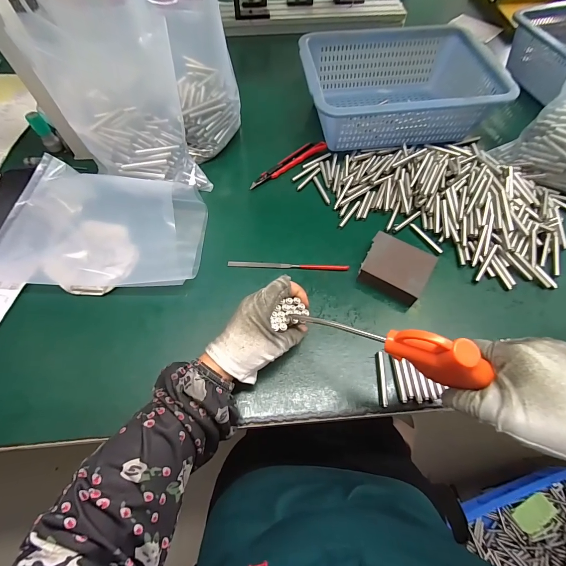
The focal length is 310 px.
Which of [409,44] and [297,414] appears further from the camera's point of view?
[409,44]

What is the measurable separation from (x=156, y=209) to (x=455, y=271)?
15.36 inches

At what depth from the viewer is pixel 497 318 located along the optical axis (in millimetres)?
387

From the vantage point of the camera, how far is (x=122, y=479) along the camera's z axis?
23.7 centimetres

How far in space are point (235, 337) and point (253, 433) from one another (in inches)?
11.48

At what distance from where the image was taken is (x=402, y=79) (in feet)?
2.012

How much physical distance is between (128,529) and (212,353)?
14.3 cm

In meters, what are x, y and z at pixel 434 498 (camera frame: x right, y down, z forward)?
(0.221, 0.314, 0.445)

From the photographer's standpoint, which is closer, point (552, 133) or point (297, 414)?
point (297, 414)

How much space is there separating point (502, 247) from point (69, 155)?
27.50 inches

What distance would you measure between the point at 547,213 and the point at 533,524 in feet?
2.769

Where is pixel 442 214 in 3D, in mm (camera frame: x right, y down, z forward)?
(227, -97, 434)

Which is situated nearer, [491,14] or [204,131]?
[204,131]

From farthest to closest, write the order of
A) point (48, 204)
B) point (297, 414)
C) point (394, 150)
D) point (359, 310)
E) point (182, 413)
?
point (394, 150) → point (48, 204) → point (359, 310) → point (297, 414) → point (182, 413)

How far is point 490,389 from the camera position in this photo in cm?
20.8

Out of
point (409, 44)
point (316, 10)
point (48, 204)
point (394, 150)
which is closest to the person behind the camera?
point (48, 204)

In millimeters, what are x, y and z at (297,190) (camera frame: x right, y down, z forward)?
(22, -147, 483)

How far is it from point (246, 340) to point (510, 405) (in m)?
0.210

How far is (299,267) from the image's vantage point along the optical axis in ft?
1.331

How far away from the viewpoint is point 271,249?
430 mm

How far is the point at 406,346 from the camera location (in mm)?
232

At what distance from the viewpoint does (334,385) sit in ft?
1.093

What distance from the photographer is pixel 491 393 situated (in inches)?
8.14
